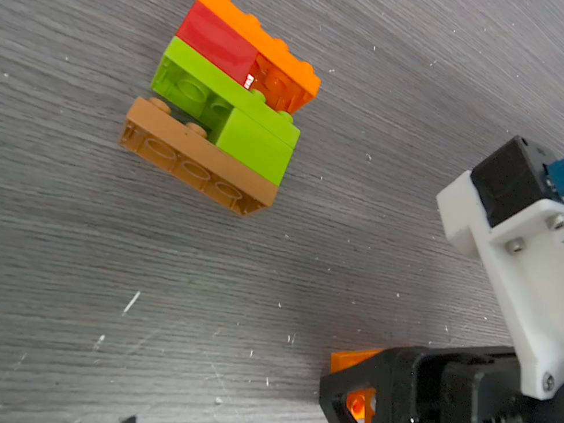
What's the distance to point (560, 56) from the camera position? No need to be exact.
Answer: 0.40 m
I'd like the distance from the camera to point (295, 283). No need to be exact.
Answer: 0.20 m
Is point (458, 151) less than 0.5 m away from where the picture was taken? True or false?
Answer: true
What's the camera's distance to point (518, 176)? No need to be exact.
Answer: 0.15 m
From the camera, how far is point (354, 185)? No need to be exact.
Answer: 0.23 m
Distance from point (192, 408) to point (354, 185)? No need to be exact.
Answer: 0.14 m
